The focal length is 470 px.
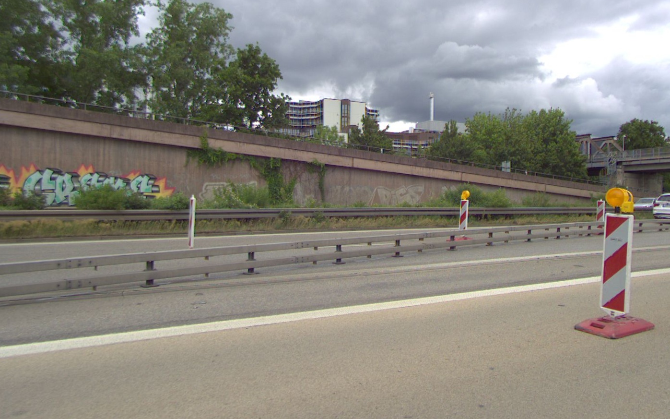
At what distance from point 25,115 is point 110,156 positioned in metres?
4.22

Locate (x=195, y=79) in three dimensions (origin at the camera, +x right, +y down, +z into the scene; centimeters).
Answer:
(-1355, -1215, 4550)

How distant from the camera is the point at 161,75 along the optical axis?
127 feet

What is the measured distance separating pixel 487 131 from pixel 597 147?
22275 mm

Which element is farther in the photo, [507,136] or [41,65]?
[507,136]

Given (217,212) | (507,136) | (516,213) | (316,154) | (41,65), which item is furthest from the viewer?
(507,136)

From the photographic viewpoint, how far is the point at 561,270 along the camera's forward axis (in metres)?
8.82

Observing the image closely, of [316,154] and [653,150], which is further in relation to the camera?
[653,150]

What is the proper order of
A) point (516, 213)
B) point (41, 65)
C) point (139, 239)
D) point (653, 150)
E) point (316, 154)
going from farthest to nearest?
point (653, 150) → point (41, 65) → point (316, 154) → point (516, 213) → point (139, 239)

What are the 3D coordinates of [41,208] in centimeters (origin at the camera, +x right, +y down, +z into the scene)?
(-837, -4, 1357)

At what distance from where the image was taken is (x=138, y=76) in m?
40.4

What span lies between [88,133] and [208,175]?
661cm

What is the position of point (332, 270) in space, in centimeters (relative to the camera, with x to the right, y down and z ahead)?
(-4, 106, 859)

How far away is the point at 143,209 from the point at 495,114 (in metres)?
65.1

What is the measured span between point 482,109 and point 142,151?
5391 cm

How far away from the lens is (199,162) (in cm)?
2765

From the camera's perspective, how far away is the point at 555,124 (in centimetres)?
6501

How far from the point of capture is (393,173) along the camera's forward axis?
34.4 meters

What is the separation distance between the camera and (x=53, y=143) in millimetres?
24151

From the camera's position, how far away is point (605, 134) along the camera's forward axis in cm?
7803

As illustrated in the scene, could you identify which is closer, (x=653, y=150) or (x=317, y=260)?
(x=317, y=260)

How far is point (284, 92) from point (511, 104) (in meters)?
36.5

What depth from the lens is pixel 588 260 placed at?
10.2 m
